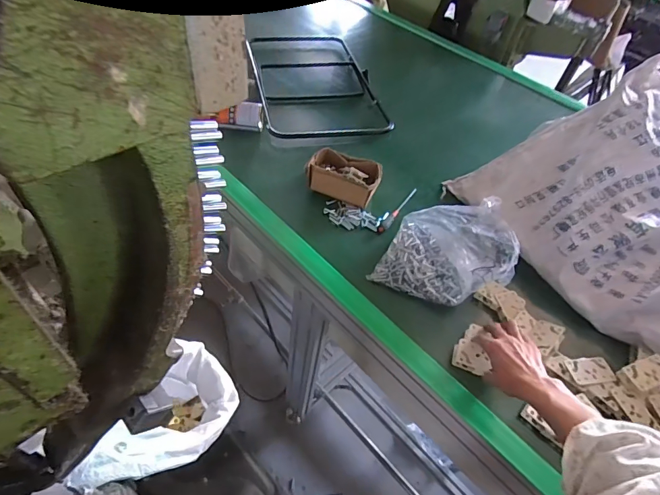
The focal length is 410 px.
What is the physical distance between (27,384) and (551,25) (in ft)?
6.473

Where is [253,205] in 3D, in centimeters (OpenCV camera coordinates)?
(-15.6, -8.5, 83.0)

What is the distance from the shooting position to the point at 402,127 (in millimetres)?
2083

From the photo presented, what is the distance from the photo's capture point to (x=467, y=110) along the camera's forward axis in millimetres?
1858

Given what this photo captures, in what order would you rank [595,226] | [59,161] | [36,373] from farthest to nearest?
[595,226], [36,373], [59,161]

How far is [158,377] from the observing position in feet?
0.738

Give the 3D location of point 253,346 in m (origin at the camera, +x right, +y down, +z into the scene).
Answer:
(-0.281, 0.363, 1.477)

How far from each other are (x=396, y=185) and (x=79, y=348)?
0.845 metres

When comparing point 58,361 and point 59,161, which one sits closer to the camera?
point 59,161

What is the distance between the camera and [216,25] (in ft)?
0.400

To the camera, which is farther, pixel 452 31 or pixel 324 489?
pixel 452 31

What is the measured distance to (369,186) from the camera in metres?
0.854

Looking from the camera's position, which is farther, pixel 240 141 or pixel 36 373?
pixel 240 141

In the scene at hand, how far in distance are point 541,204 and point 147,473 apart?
80.7cm

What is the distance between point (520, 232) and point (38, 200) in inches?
33.35

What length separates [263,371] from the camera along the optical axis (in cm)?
147.4

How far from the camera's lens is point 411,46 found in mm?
1756

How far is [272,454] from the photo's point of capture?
51.23 inches

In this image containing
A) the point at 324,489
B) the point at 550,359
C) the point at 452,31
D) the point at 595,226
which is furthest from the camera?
the point at 452,31

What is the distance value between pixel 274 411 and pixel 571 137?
45.39 inches

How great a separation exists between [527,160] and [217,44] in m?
0.949

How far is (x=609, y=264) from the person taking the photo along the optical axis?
0.770 m

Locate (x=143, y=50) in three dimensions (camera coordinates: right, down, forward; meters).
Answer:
(-0.052, -0.054, 0.112)
